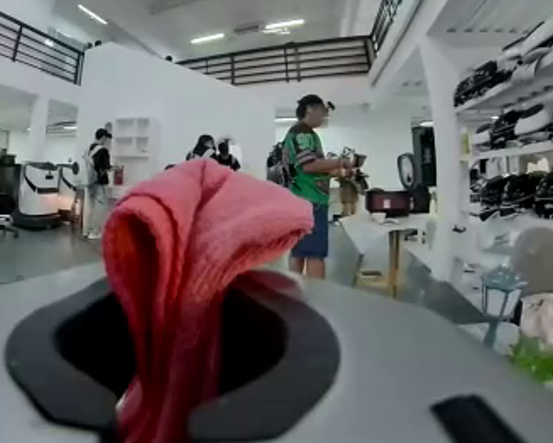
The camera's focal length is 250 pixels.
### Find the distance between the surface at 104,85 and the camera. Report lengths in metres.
Around 3.020 metres.

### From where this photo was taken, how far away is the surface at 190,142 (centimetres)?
Around 325.0 centimetres.

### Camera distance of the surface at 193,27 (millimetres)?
Around 5149 millimetres.

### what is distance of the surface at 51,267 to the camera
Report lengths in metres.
Around 1.818 metres.

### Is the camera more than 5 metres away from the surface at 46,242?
No.

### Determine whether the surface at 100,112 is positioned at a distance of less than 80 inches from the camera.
No.

